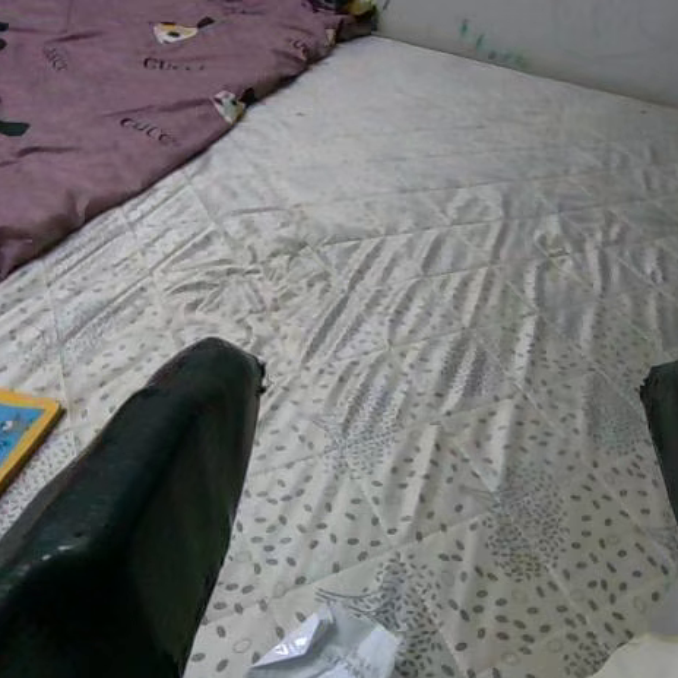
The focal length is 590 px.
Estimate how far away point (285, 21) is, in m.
1.224
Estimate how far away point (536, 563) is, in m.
0.464
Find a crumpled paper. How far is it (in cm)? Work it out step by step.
Location: (326, 661)
Edge pixels: (268, 652), (396, 652)
Apparent span = 396 − 268 = 128 px
Physical span ≈ 8.3 cm
Depth = focal length × physical span / apparent span = 590 × 8.3 / 128 = 38.3 cm
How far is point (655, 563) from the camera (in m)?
0.479
